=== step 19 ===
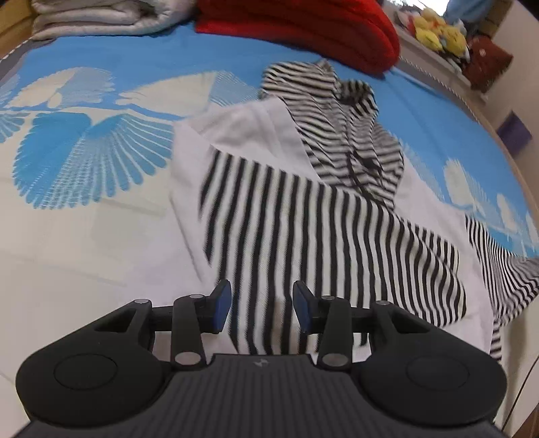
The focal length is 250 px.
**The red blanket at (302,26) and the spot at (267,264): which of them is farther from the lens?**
The red blanket at (302,26)

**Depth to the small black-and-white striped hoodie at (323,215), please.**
10.5 inches

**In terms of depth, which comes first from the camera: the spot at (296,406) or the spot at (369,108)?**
The spot at (296,406)

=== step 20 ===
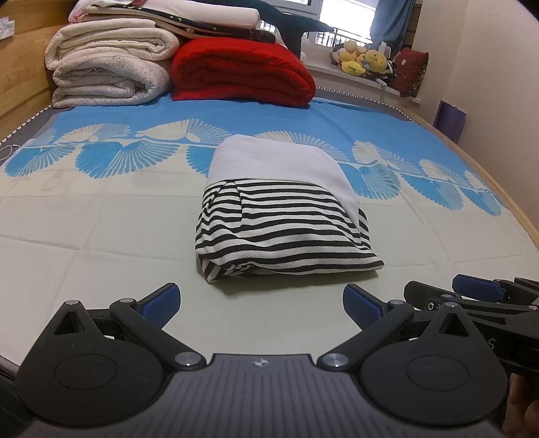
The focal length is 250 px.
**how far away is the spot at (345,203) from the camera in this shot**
14.5 inches

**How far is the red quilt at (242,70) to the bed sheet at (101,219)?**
28.5 inches

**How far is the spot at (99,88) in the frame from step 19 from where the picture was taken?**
11.6 inches

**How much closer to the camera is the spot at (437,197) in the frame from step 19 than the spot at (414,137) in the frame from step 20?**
24.2 inches

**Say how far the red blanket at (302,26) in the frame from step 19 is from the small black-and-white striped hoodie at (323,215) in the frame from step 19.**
20.7 inches

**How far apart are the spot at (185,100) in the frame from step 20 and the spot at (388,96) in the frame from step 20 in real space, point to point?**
51.0 inches

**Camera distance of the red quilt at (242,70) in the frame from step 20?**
30.9 inches

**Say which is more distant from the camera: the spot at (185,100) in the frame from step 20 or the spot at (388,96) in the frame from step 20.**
The spot at (388,96) in the frame from step 20

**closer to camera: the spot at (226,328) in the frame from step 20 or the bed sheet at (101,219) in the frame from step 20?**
The spot at (226,328) in the frame from step 20

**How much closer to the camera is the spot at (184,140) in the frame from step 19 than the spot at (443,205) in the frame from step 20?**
11.5 inches

